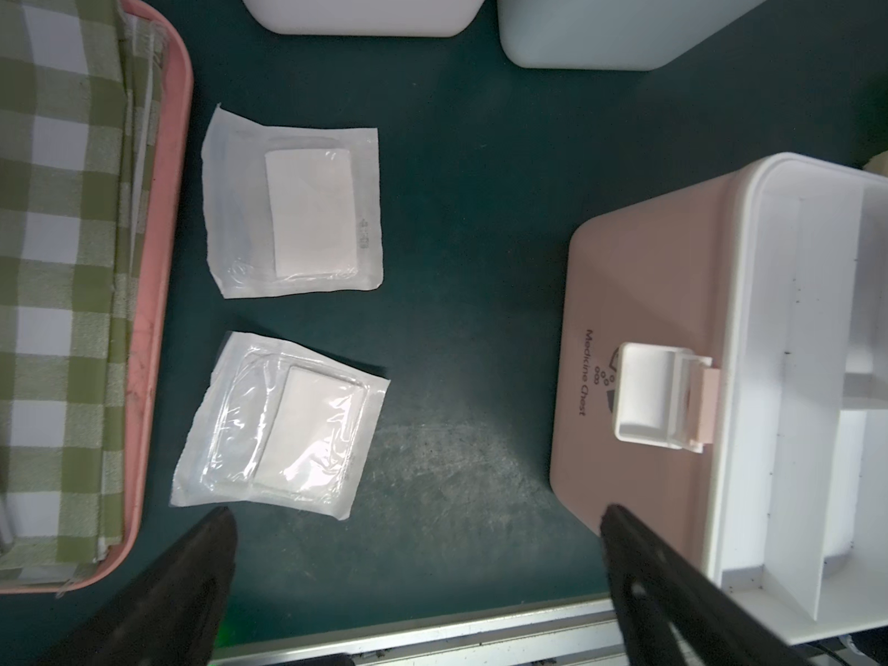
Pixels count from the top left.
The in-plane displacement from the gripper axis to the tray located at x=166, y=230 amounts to 14.3 centimeters to the left and 3.7 centimeters up.
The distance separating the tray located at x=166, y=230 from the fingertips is 21.0 centimeters.
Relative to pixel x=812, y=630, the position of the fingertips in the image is higher.
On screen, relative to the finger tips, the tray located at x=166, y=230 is higher.
